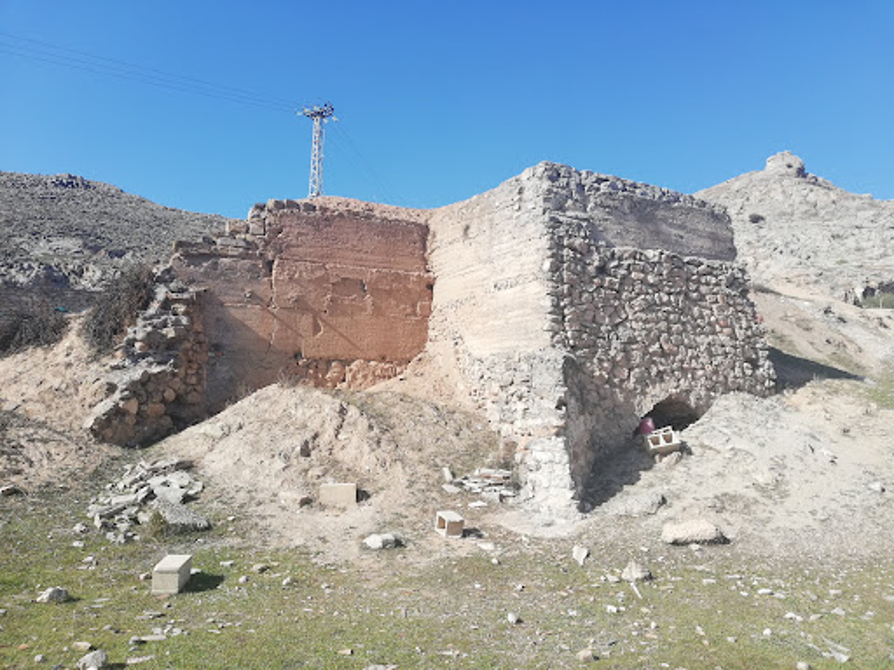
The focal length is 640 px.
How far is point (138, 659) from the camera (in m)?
4.504
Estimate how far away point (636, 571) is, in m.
6.520
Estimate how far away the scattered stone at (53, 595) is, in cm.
568.2
